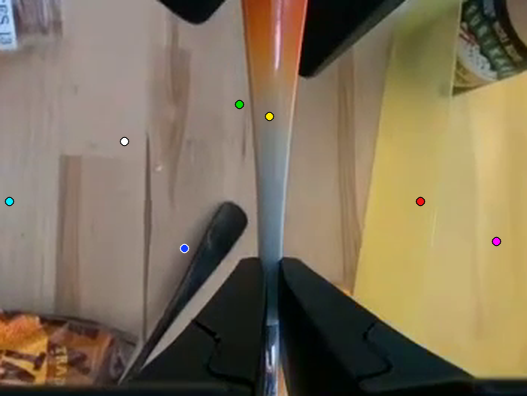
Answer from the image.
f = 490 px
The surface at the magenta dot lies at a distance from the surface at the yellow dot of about 307 mm.
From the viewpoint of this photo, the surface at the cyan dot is 227 mm away.
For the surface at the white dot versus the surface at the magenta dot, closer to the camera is the surface at the white dot.
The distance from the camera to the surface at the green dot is 282 mm.
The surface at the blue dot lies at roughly 260 mm from the camera.
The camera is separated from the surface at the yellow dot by 100 mm.
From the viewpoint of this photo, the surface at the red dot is 279 mm away.
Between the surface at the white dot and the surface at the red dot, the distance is 166 mm.
